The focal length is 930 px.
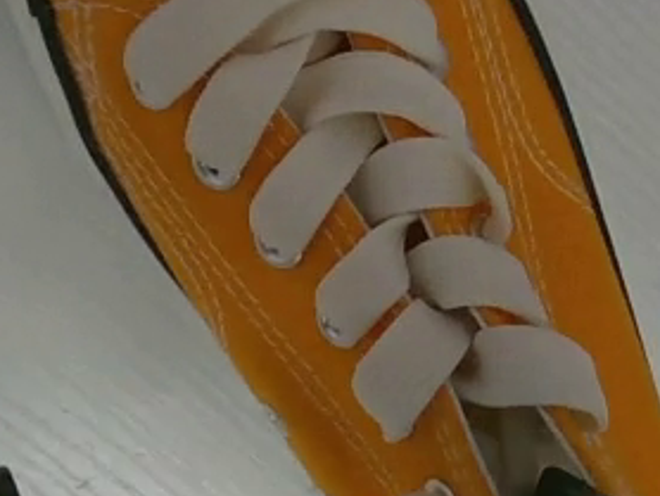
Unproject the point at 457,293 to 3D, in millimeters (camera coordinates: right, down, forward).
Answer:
(19, 7, 143)

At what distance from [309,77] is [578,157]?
5.9 centimetres

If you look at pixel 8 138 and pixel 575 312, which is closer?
pixel 575 312

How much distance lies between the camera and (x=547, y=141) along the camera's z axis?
0.168m

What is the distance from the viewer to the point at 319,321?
155mm

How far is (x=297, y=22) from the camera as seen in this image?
5.82 inches

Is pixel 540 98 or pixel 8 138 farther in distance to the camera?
pixel 8 138

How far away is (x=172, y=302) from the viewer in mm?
205

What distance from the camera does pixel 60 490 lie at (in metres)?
0.208

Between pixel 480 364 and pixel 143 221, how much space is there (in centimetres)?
6.7

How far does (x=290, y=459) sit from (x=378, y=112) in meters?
0.095

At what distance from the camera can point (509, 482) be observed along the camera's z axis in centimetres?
14.1

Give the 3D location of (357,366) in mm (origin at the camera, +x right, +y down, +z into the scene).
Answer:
(4, 19, 145)

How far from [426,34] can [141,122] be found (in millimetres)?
49

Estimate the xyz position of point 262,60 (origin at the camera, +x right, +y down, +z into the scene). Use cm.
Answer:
(-1.1, -2.9, 14.8)

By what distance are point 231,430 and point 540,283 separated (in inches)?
3.19

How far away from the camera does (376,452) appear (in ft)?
0.510

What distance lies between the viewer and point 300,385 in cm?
16.3

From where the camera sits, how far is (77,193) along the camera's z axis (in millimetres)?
200

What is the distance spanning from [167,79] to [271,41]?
0.018m
